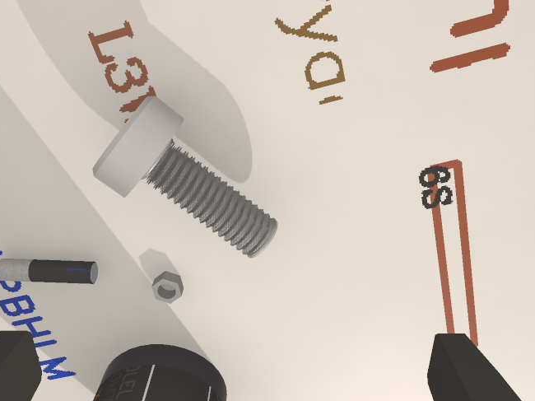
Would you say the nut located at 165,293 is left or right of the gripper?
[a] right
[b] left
b
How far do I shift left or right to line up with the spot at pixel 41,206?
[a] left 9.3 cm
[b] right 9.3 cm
a
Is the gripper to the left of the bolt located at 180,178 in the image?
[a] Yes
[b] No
b
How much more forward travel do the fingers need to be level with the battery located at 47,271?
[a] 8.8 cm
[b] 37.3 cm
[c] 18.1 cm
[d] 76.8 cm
a
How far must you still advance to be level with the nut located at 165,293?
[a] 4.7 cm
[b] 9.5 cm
b
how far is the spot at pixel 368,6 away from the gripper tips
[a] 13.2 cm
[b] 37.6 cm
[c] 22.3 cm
a
